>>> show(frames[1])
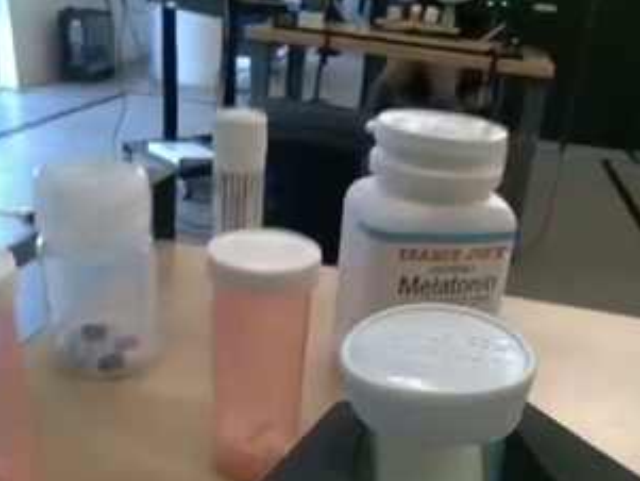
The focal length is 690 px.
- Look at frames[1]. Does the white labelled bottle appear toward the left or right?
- Right
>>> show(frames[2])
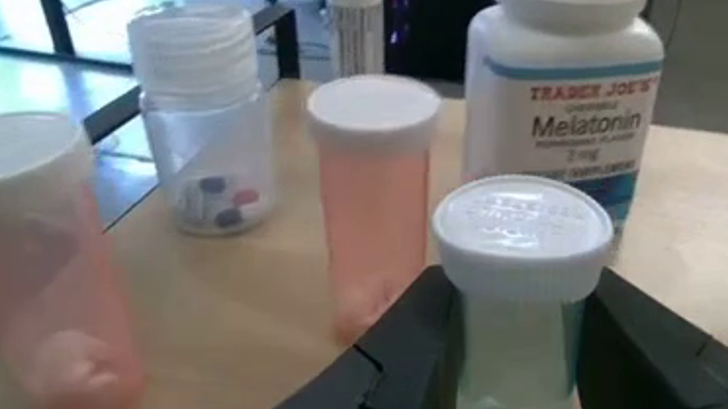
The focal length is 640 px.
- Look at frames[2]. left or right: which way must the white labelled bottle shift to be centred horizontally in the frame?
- Left
